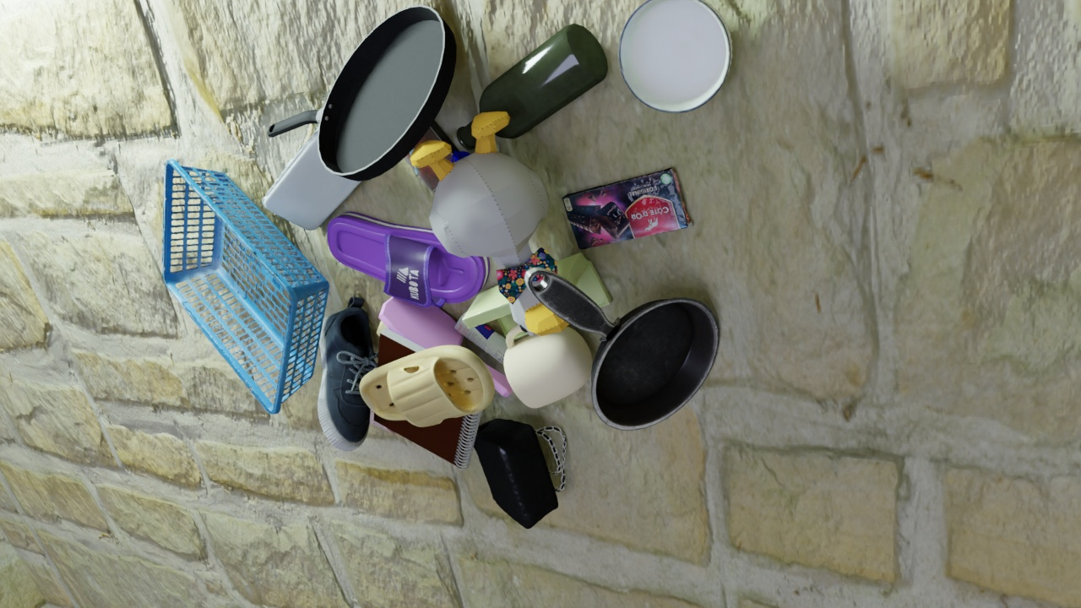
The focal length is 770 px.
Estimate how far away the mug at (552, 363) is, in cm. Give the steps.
Endpoints: (503, 368), (591, 368)
Actual span ≈ 12.0 cm
Apparent span = 591 - 503 = 88 px
Distance = focal length × actual span / apparent span = 770 × 12.0 / 88 = 105.0 cm
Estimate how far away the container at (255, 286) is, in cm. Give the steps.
Endpoints: (166, 180), (315, 367)
Actual span ≈ 37.5 cm
Apparent span = √((315 - 166)² + (367 - 180)²) = 239 px
Distance = focal length × actual span / apparent span = 770 × 37.5 / 239 = 120.8 cm
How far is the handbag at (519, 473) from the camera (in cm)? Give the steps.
Endpoints: (525, 423), (525, 528)
Actual span ≈ 16.2 cm
Apparent span = 528 - 423 = 105 px
Distance = focal length × actual span / apparent span = 770 × 16.2 / 105 = 118.8 cm
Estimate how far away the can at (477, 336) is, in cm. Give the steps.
Endpoints: (458, 320), (504, 355)
Actual span ≈ 8.4 cm
Apparent span = √((504 - 458)² + (355 - 320)²) = 58 px
Distance = focal length × actual span / apparent span = 770 × 8.4 / 58 = 111.5 cm
